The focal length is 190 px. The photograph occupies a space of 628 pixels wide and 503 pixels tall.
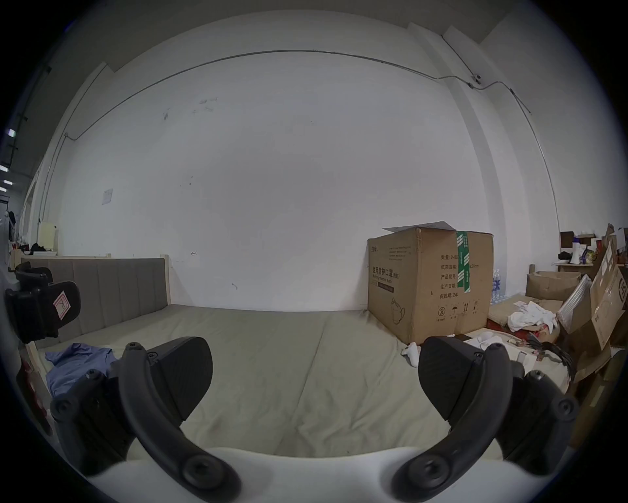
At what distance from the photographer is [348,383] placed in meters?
0.449

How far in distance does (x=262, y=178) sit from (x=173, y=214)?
31.02 inches

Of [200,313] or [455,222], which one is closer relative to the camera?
[200,313]

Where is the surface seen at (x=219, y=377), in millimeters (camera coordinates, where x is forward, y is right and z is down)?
(433, -288, 383)

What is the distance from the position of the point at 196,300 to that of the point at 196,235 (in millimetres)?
488

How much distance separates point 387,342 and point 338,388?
366 millimetres

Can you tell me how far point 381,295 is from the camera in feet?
3.323

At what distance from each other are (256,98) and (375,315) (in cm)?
199.5

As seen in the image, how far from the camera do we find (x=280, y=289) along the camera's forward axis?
122.7 cm

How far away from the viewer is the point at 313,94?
1268 mm

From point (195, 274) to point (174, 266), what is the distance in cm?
21.8

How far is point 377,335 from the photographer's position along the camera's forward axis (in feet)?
2.585

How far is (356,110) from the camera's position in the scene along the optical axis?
1.281 meters

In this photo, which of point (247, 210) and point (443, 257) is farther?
point (247, 210)

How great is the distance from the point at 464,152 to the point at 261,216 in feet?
6.788

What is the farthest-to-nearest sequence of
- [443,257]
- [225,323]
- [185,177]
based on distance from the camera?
1. [185,177]
2. [225,323]
3. [443,257]

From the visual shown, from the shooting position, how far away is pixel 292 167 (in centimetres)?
125.0

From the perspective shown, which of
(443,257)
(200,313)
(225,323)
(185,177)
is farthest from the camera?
(185,177)

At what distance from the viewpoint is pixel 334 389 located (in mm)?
425

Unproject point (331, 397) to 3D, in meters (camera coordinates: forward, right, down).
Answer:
(0.391, 0.045, 0.383)

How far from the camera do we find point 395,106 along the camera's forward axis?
1.294 meters

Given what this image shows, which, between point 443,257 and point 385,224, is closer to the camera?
point 443,257

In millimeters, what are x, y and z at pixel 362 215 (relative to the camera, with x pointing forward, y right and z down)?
(1272, 344, -256)
